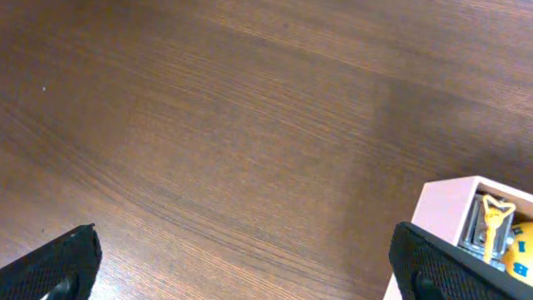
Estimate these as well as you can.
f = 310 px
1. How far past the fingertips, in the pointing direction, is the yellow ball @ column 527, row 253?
~124 mm.
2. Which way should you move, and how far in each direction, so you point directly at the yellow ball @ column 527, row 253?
Right 248 mm / down 143 mm.
